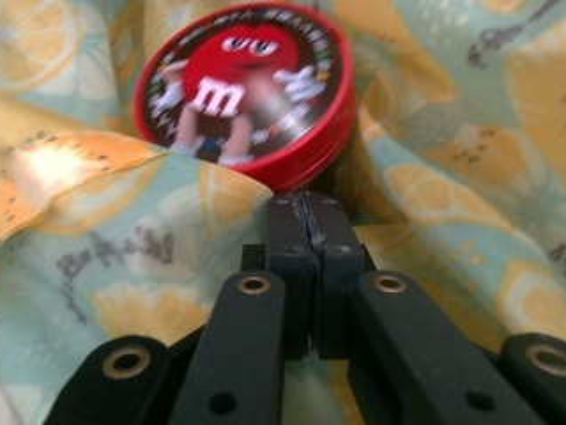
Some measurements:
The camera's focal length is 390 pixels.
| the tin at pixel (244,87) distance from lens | 0.104m |
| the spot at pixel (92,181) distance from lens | 0.082m |
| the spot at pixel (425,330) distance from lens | 0.059m |
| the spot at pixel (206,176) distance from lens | 0.084m |
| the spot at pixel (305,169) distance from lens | 0.100m |
